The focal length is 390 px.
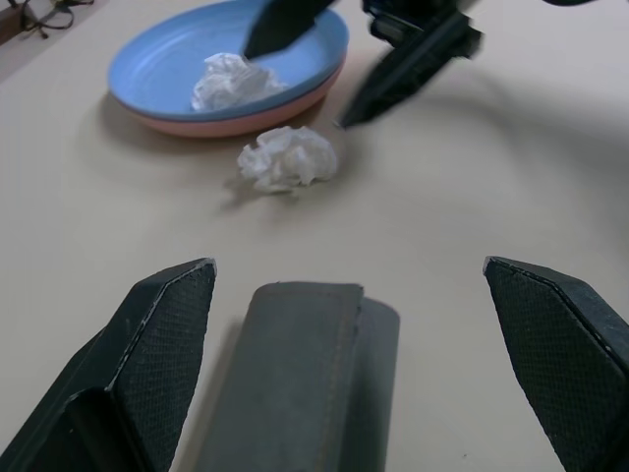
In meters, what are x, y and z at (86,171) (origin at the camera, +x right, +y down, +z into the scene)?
(-0.165, -0.048, 0.278)

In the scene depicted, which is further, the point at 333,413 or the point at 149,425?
the point at 333,413

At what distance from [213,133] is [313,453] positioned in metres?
0.211

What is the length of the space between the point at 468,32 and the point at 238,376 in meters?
0.180

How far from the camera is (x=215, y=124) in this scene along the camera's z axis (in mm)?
257

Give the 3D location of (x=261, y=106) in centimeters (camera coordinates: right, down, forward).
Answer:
(-3.6, -8.6, 25.4)

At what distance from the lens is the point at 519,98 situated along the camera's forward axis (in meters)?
0.281

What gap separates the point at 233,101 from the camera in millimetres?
264

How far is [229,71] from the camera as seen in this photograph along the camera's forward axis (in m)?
0.269

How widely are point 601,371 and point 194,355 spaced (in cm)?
7.6

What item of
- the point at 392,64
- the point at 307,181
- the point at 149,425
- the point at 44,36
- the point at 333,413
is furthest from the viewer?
the point at 44,36

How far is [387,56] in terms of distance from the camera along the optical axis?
0.182 metres

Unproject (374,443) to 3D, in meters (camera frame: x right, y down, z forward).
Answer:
(0.020, 0.072, 0.137)

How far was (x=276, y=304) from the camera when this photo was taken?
0.523 ft

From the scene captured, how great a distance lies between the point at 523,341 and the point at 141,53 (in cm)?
37.5

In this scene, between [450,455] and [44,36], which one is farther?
[44,36]

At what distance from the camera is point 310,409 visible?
13.1 cm

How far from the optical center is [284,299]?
160 millimetres

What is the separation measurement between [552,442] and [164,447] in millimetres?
73

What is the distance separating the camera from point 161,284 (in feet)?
0.245

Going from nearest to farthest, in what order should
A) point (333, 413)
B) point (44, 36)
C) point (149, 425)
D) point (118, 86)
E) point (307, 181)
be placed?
point (149, 425), point (333, 413), point (307, 181), point (118, 86), point (44, 36)

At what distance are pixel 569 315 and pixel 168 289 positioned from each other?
73 millimetres

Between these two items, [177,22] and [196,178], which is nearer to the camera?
[196,178]
